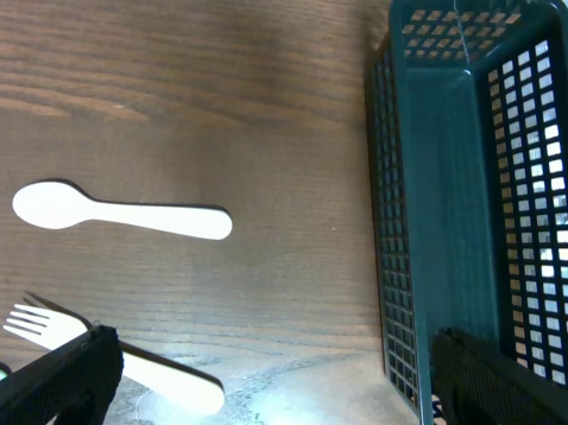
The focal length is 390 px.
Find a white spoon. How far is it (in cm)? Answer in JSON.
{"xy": [51, 205], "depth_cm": 28.5}
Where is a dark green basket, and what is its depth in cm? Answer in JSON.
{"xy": [490, 271], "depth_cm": 32.2}
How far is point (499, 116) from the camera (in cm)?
31.7
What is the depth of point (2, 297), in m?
0.275
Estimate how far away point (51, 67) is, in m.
0.295
